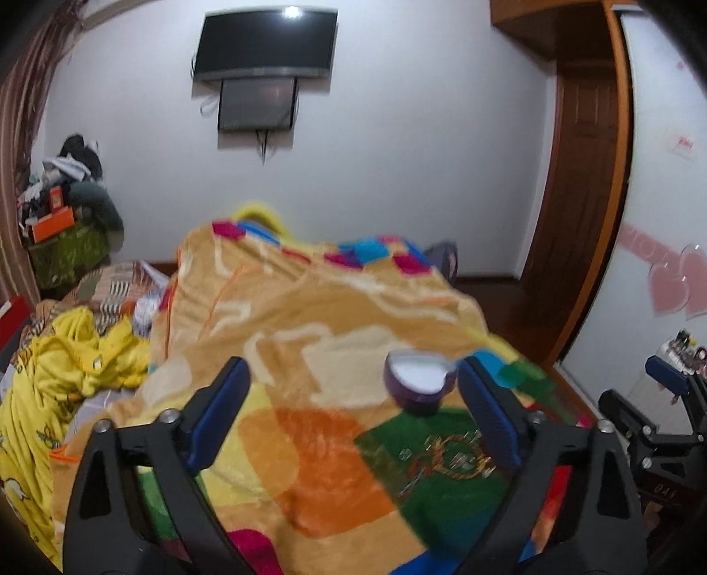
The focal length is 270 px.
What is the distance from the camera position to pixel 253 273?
2.049 ft

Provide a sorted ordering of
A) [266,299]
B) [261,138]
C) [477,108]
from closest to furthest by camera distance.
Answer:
1. [266,299]
2. [261,138]
3. [477,108]

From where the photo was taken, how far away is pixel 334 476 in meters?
0.19

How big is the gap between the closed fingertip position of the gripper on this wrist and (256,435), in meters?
0.16

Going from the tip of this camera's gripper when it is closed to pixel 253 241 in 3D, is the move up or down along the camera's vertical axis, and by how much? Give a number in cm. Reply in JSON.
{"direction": "up", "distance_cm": 15.2}

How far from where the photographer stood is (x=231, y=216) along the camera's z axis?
4.527 ft

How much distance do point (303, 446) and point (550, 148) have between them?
2.38 m

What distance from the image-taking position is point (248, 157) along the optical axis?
1.26 m

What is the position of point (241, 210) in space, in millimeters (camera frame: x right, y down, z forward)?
(-617, -414, 1369)

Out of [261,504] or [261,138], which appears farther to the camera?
[261,138]

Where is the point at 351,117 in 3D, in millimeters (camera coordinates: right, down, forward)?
(-11, -910, 1274)

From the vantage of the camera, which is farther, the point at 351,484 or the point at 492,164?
the point at 492,164

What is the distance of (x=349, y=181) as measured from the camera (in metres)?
1.45

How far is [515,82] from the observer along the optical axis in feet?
4.21

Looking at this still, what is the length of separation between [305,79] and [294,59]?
142mm

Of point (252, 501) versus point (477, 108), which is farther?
point (477, 108)

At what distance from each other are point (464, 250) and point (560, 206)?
2.865 feet

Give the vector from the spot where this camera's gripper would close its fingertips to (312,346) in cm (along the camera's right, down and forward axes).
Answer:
(-6.3, 5.7, 26.8)

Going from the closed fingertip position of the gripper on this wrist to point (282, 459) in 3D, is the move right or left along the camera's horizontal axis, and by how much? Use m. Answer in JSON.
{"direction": "left", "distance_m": 0.061}

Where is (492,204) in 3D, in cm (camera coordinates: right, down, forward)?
(100.5, -58.9, 172.5)

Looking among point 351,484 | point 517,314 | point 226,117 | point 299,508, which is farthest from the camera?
point 517,314

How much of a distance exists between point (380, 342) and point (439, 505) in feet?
0.90

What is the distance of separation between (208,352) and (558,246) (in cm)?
218.8

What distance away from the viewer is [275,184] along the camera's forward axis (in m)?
1.36

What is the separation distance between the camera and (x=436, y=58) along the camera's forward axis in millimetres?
1153

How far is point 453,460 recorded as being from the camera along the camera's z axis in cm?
23.2

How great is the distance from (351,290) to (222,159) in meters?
1.21
